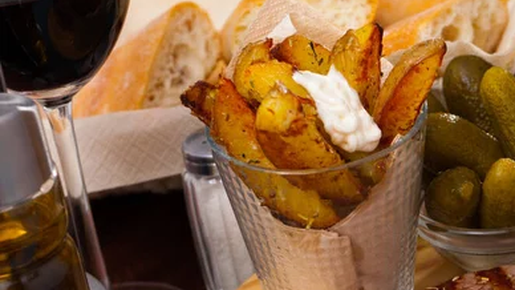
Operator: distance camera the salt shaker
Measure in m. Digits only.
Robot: 0.83
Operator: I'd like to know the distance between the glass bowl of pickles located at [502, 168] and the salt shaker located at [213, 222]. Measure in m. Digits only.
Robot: 0.17
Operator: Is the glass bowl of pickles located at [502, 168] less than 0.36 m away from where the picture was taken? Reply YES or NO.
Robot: NO.
